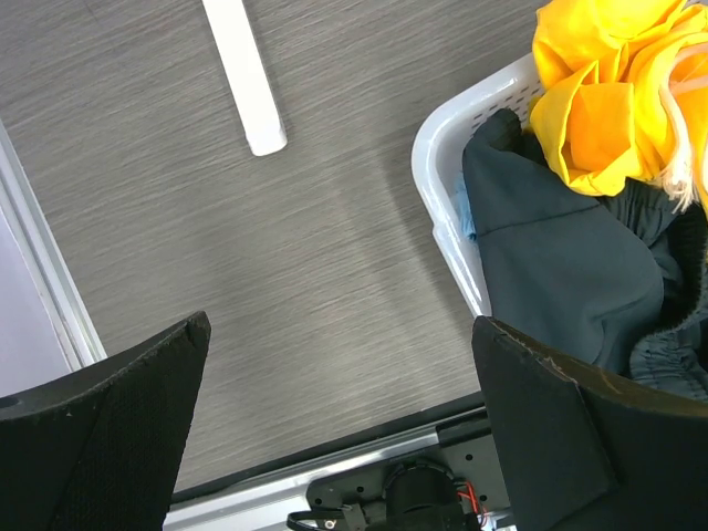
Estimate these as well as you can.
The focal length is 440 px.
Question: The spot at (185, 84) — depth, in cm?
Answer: 36.4 cm

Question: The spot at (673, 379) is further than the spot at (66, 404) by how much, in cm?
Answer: 17.7 cm

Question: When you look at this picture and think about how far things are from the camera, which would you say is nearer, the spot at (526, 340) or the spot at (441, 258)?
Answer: The spot at (526, 340)

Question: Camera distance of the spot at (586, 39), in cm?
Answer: 20.1 cm

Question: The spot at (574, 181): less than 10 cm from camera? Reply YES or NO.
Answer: NO

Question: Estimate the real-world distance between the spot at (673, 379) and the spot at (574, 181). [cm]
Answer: 14.5 cm

